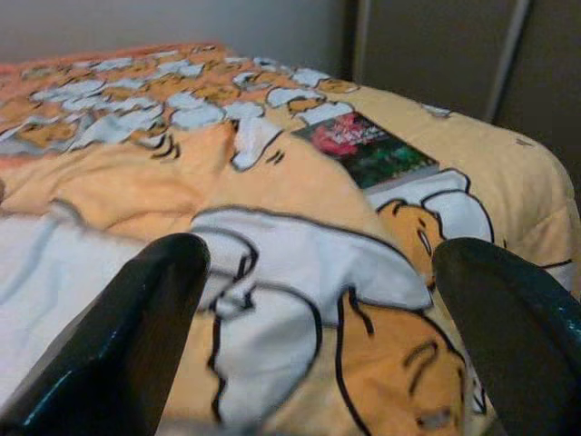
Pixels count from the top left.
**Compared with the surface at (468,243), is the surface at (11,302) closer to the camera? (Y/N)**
N

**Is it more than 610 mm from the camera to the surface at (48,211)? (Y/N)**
N

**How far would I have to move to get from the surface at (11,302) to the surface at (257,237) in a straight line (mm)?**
Roughly 236 mm.

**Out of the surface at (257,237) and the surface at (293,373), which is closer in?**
Looks like the surface at (293,373).

